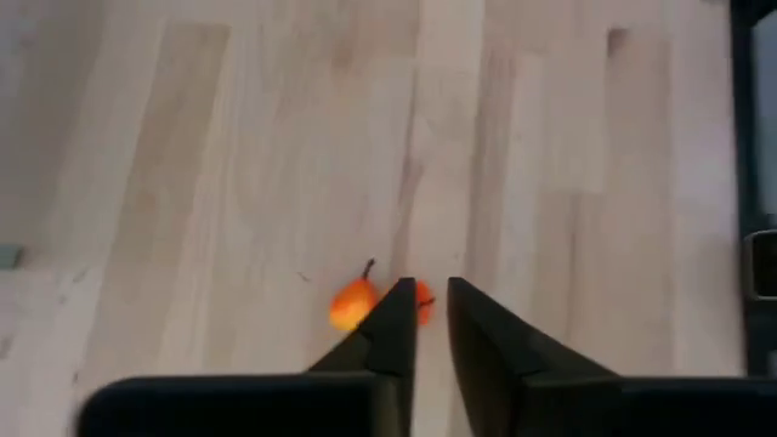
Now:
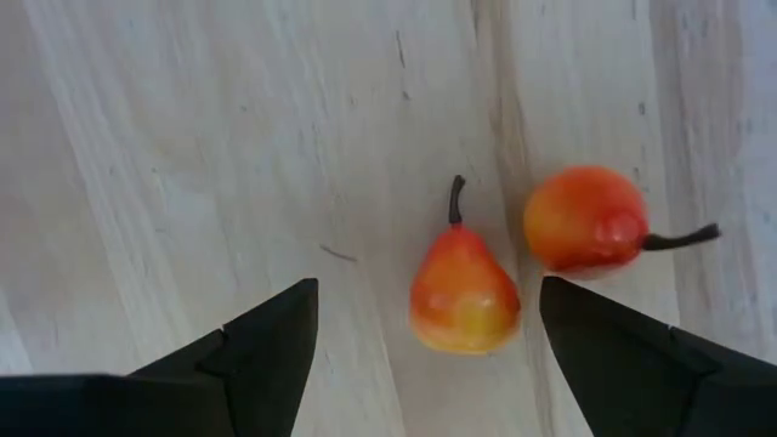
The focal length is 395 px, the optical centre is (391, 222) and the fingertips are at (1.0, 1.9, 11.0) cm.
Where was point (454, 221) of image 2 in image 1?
[364, 276]
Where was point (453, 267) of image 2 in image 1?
[355, 291]
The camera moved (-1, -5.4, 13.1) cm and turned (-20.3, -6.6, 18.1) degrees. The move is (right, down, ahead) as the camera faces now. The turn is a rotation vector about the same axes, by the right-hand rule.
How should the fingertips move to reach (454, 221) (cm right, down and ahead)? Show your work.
In image 1: (364, 276)
Lens distortion: small
Without the rotation = (364, 276) rotated by (20.3, 6.6, -18.1) degrees = (405, 135)
Shift in y = 135 - 221 = -86 px
Pixels from centre = 135 - 222 = -87 px
Depth = (focal length * move down - pixels from centre * move ahead) / shift = (395 * (-5.4) - (-87) * 13.1) / (-86) = (-2133 - (-1139.7)) / (-86) = -993.3 / (-86) = 11.5 cm
Right of the camera = (x - centre x) * depth / focal length = (454 - 391) * 11.5 / 395 = 1.8 cm
Down from the camera = (y - centre y) * depth / focal length = (221 - 222) * 11.5 / 395 = 0.0 cm
From the fingertips = (right, down, depth) - fingertips = (1.8, 0.0, 11.5) - (1.0, 1.9, 11.0) = (0.8, -1.9, 0.5) cm
Between the fingers? maybe
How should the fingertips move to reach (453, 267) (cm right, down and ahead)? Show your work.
In image 1: (355, 291)
Lens distortion: small
Without the rotation = (355, 291) rotated by (20.3, 6.6, -18.1) degrees = (401, 152)
Shift in y = 152 - 267 = -115 px
Pixels from centre = 152 - 222 = -70 px
Depth = (focal length * move down - pixels from centre * move ahead) / shift = (395 * (-5.4) - (-70) * 13.1) / (-115) = (-2133 - (-917)) / (-115) = -1216 / (-115) = 10.6 cm
Right of the camera = (x - centre x) * depth / focal length = (453 - 391) * 10.6 / 395 = 1.7 cm
Down from the camera = (y - centre y) * depth / focal length = (267 - 222) * 10.6 / 395 = 1.2 cm
From the fingertips = (right, down, depth) - fingertips = (1.7, 1.2, 10.6) - (1.0, 1.9, 11.0) = (0.7, -0.7, -0.4) cm
Between the fingers? yes
